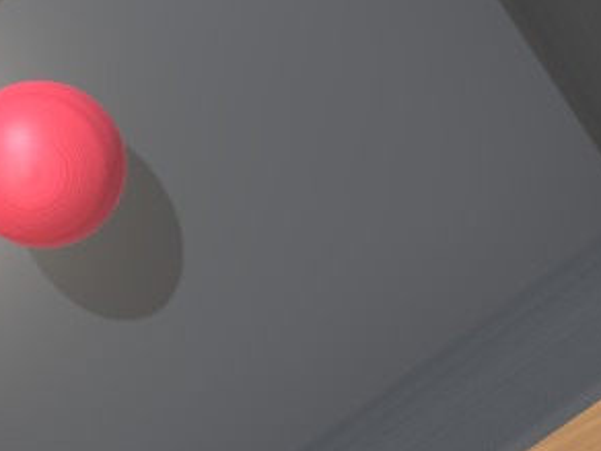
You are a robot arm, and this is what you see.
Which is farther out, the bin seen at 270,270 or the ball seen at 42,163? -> I think the bin.
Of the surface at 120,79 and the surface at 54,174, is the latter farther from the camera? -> Nope
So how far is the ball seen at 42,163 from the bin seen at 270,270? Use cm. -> It comes to 7.9 cm.
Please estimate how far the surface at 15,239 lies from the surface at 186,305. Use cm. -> Just about 5.9 cm.
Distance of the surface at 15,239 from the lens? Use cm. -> Depth: 20.5 cm.
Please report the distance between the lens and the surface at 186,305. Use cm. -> The camera is 24.5 cm from the surface at 186,305.
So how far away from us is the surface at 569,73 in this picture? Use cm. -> About 24.2 cm from the camera.
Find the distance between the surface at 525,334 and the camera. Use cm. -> I'd say 23.2 cm.
